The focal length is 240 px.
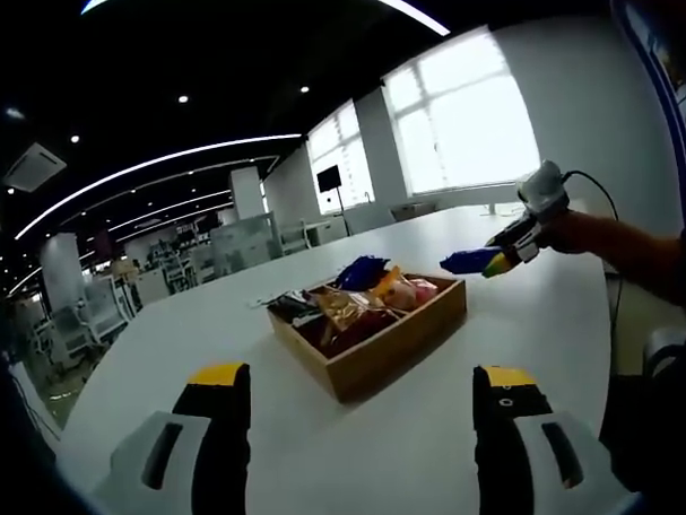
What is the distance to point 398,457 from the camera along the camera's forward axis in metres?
0.12

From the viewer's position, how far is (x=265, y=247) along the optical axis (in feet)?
4.43

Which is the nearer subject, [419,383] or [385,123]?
[419,383]

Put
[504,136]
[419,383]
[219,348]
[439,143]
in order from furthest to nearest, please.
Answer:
[439,143]
[504,136]
[219,348]
[419,383]

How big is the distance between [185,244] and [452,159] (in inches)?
231.85

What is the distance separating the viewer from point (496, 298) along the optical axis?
286 millimetres

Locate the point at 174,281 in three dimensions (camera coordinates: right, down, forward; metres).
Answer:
(-3.842, 0.541, 4.371)

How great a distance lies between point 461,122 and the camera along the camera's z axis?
2.02 metres

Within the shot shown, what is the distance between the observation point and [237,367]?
0.09m

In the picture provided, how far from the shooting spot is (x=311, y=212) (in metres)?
5.02

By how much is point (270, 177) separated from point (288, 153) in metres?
1.23

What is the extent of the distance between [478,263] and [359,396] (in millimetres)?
270

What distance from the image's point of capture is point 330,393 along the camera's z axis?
0.20 metres

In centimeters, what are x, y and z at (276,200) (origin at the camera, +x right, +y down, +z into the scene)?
(-182.5, -154.4, 614.6)

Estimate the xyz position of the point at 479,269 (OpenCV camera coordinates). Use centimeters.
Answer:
(21.5, 1.9, 33.0)

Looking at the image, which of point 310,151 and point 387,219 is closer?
point 387,219

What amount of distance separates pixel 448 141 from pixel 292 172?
152.92 inches

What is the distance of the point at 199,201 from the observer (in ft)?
17.21

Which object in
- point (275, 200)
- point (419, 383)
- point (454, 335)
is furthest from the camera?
point (275, 200)

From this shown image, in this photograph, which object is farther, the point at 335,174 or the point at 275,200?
the point at 275,200

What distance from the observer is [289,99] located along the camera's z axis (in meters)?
3.08

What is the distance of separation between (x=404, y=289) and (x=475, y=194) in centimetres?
243.1

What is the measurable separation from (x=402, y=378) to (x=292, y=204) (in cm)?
573.5
